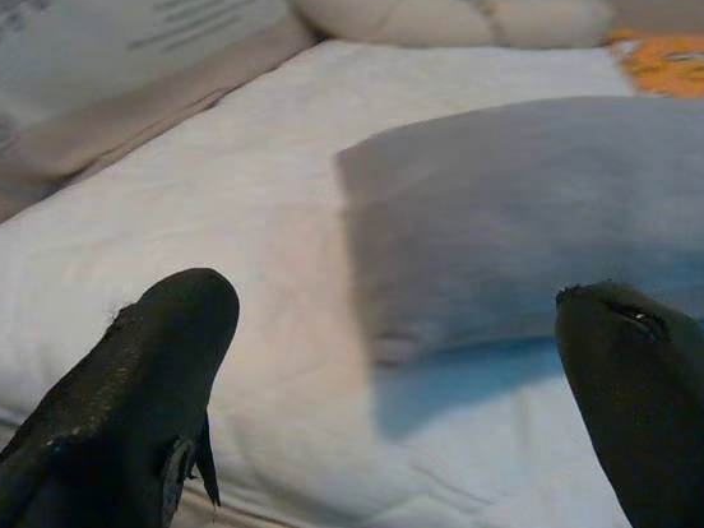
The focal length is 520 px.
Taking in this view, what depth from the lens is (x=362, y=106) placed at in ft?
2.888

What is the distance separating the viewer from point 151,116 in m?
0.827

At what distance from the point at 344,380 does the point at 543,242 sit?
17.6 cm

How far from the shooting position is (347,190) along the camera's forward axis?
0.420 metres

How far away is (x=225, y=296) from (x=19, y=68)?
70.5 centimetres

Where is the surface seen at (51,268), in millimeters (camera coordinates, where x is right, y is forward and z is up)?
(-299, 523, -5)

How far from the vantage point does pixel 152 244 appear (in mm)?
549

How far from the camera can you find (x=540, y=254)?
329 millimetres

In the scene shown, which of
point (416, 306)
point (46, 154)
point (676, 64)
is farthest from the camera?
point (676, 64)

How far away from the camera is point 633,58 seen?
1.072 metres

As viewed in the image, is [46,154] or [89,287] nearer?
[89,287]

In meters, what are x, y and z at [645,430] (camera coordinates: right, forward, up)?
(0.041, 0.074, -0.023)

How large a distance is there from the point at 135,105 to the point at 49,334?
0.470 meters

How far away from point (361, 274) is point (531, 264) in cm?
10.7

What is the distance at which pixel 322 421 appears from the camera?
377 mm

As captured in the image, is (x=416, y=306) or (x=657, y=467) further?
(x=416, y=306)

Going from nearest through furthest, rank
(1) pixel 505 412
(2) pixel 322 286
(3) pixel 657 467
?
(3) pixel 657 467, (1) pixel 505 412, (2) pixel 322 286

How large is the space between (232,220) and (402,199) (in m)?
0.277

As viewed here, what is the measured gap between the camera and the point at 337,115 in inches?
33.40

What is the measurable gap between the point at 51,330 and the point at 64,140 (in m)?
0.343

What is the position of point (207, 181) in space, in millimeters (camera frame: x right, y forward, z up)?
(-184, 668, 104)

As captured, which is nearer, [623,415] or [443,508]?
[623,415]

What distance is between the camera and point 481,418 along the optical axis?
37.4 cm
